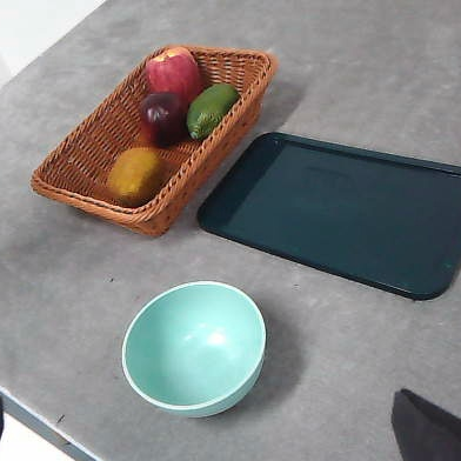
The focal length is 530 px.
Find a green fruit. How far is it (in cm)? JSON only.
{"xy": [209, 106], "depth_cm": 61.2}
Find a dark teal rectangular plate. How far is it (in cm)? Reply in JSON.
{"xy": [388, 222], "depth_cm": 51.4}
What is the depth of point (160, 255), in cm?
57.2
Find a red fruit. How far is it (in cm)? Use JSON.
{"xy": [173, 69], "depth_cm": 65.0}
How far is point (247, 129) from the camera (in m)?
0.66
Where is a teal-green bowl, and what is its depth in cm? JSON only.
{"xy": [194, 341], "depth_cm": 48.4}
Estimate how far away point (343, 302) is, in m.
0.48
